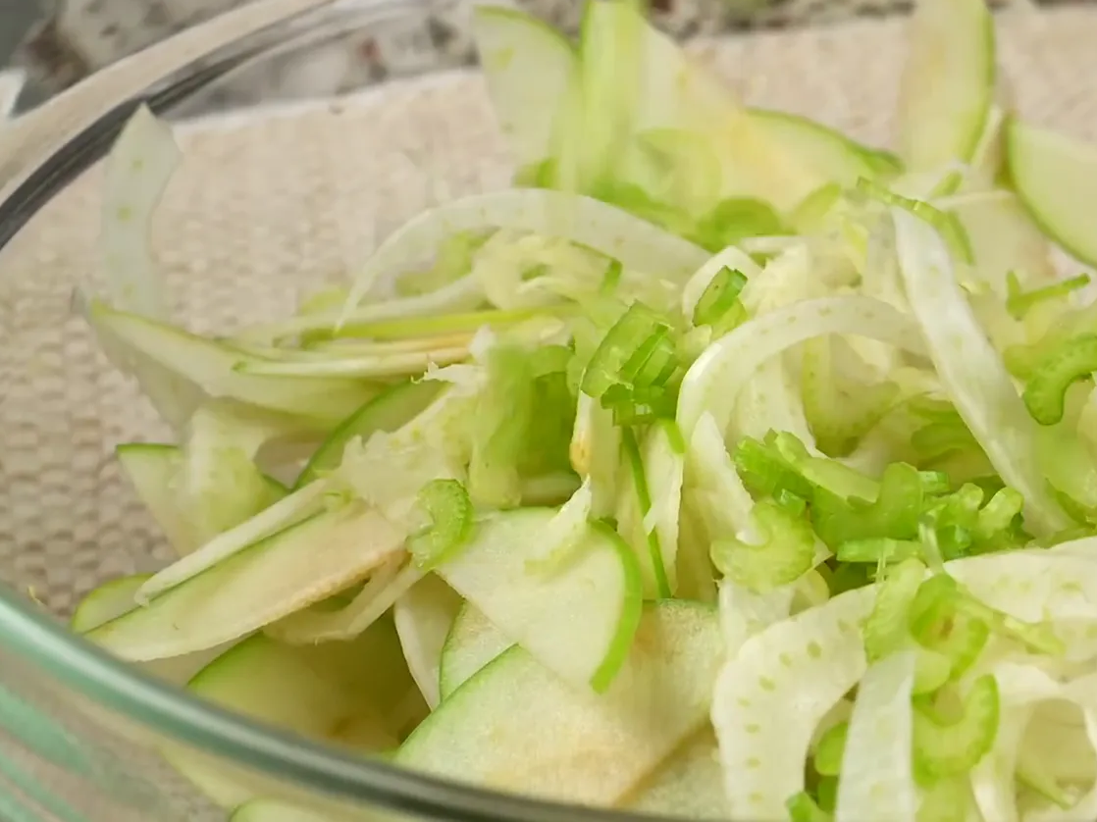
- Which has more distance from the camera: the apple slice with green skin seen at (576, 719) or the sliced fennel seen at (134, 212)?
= sliced fennel
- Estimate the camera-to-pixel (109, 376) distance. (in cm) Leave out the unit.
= 42.8
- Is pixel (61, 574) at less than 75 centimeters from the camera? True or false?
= True
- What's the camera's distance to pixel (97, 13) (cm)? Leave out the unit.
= 43.8
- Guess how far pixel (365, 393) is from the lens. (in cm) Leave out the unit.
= 41.0
